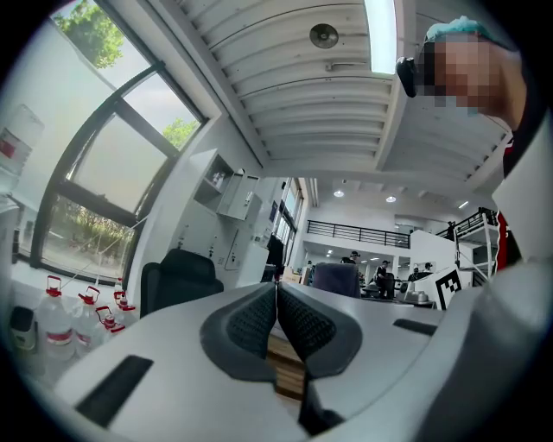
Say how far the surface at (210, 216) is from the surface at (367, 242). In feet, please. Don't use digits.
Twenty-three feet.
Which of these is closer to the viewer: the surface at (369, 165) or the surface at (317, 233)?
The surface at (369, 165).
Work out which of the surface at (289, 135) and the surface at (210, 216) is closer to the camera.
The surface at (210, 216).
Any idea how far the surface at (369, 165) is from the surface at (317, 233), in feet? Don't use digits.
Fifteen feet.
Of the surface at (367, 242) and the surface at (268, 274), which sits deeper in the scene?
The surface at (367, 242).
